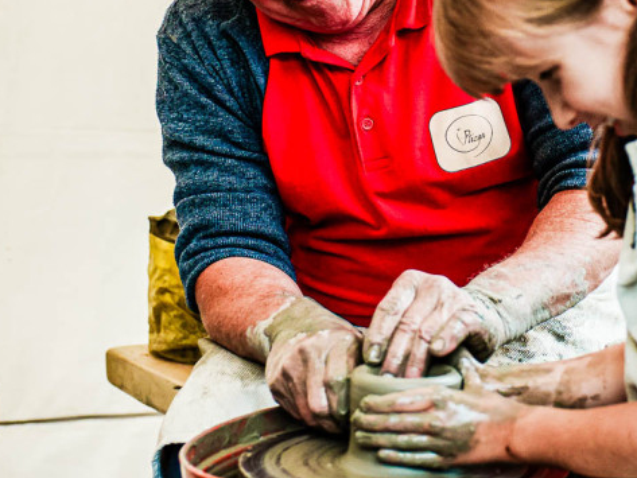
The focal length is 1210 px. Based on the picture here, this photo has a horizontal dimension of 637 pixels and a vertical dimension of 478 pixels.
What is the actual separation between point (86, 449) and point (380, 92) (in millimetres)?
1511

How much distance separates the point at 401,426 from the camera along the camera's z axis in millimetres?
1457

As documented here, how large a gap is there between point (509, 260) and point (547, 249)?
0.06 meters

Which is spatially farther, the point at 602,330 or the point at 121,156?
the point at 121,156

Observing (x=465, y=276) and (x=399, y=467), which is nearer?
(x=399, y=467)

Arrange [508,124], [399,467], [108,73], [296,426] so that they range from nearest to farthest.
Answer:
[399,467]
[296,426]
[508,124]
[108,73]

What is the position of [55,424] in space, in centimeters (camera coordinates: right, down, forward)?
(-65, 46, 312)

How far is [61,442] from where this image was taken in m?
3.14

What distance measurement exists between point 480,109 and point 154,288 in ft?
3.19

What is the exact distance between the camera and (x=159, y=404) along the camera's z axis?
2.49 metres

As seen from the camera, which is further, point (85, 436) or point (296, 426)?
point (85, 436)

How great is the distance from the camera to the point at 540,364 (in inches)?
64.4

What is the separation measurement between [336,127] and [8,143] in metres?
1.13

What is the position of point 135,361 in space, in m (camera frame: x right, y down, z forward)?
(-0.39, 0.26, 2.64)

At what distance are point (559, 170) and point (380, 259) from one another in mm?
354

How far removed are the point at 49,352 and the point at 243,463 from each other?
165 cm

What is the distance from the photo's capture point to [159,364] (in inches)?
103

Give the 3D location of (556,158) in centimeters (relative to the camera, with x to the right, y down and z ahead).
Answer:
(40, -14, 202)

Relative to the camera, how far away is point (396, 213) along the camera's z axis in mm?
2079

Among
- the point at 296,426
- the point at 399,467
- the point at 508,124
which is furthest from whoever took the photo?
the point at 508,124

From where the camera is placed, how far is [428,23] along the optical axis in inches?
81.5

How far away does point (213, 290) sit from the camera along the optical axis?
2.08m

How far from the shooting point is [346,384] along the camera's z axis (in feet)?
5.31
